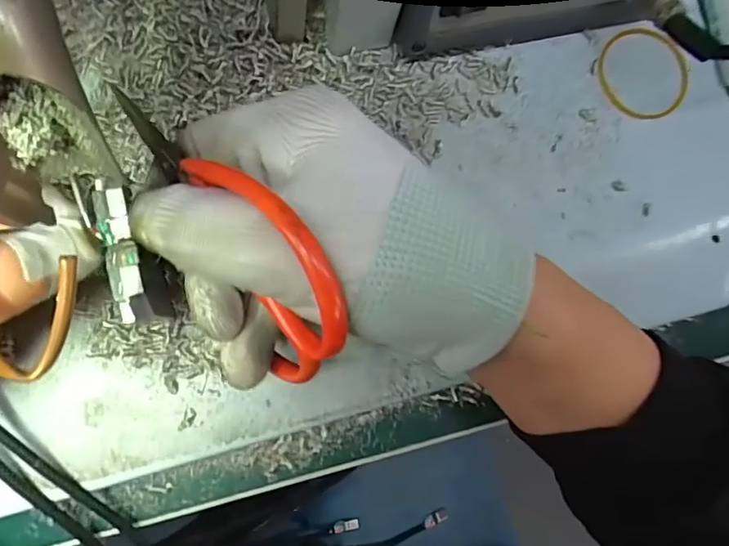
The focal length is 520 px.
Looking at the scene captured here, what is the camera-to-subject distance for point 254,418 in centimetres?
20.9

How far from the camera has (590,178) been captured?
241mm

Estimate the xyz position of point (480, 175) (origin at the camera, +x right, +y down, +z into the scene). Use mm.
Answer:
(52, -44, 234)

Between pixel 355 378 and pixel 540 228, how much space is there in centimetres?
10.6

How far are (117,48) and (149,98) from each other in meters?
0.03

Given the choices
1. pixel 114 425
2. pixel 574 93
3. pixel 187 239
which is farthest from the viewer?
pixel 574 93

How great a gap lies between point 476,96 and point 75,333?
198 mm

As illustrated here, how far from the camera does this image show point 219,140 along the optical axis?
0.17 metres

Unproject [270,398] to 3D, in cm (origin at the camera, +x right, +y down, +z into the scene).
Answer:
(-3.8, 5.1, 21.2)

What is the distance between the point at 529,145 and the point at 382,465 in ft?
0.97

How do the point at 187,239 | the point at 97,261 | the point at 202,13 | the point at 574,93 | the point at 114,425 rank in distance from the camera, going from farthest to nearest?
the point at 574,93
the point at 202,13
the point at 114,425
the point at 97,261
the point at 187,239

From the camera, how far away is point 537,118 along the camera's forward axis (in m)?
0.24

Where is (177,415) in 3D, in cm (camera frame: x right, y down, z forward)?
(-7.3, 5.6, 20.5)

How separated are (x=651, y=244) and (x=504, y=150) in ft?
0.26

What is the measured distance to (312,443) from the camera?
0.733 ft

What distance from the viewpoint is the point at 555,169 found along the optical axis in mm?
240

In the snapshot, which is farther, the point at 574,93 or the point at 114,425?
the point at 574,93

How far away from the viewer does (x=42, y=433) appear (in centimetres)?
19.8

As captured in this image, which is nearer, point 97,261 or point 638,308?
point 97,261

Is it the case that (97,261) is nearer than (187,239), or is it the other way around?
(187,239)

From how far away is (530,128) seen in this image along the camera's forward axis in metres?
0.24

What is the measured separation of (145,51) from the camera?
21.9 cm

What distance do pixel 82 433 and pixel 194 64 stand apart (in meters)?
0.15
